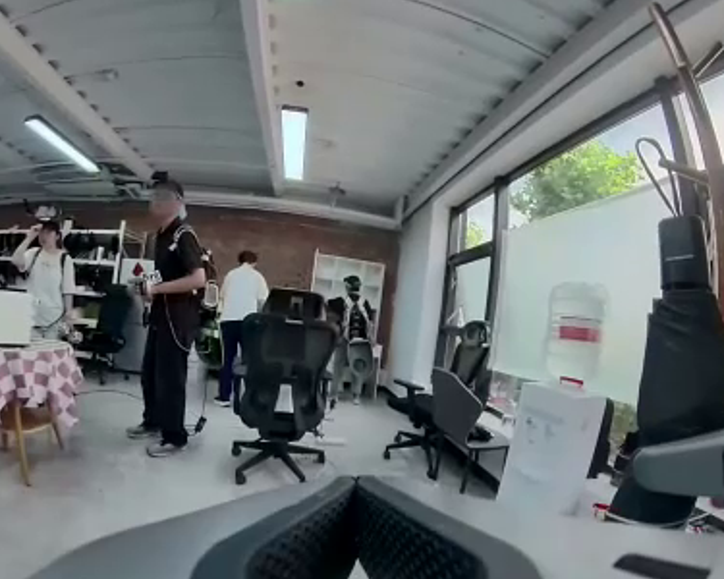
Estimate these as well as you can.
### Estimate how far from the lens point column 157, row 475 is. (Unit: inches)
49.9 in

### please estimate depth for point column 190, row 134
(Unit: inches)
109.6 in

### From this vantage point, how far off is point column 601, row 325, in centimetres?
107.8 cm

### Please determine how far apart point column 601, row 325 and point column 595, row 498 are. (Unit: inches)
32.2 in

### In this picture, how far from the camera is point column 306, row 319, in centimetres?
149.2 cm

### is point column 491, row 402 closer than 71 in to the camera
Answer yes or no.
no

